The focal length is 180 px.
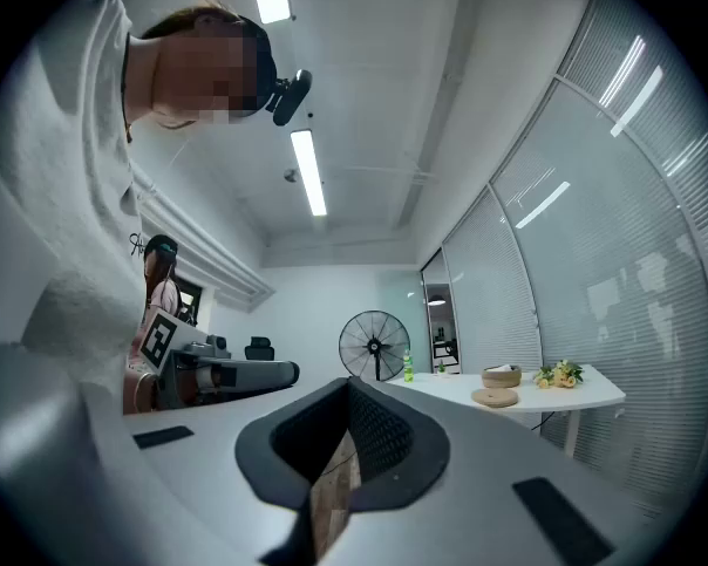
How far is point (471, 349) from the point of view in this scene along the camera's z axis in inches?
64.90

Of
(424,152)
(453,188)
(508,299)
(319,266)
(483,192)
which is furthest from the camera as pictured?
(319,266)

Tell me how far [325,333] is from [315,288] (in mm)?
792

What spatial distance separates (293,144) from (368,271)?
2231mm

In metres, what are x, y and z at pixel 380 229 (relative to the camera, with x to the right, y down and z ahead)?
(0.539, -1.103, 3.540)

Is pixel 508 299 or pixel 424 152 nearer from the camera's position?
pixel 508 299

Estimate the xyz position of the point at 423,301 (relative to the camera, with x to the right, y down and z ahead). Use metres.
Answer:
(1.212, 0.319, 2.960)

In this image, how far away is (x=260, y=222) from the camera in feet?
10.029

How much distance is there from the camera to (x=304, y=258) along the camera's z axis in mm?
3307

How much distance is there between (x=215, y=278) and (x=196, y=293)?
367mm

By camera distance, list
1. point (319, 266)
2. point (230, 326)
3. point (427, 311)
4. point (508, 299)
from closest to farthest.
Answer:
point (508, 299) < point (230, 326) < point (427, 311) < point (319, 266)

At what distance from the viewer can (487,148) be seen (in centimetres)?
120.3

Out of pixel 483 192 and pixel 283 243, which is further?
pixel 283 243

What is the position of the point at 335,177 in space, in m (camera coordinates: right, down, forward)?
(-0.266, -1.591, 2.463)

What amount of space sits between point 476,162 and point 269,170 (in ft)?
8.300

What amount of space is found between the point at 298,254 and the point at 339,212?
112.0 centimetres

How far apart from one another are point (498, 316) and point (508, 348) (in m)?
0.287

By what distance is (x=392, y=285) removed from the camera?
305.9 cm

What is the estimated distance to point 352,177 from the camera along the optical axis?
2.491 m

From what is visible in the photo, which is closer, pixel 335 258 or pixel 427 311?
pixel 427 311

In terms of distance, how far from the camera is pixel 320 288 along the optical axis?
3.055m

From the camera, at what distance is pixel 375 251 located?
10.982 feet

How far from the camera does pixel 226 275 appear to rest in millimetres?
2323
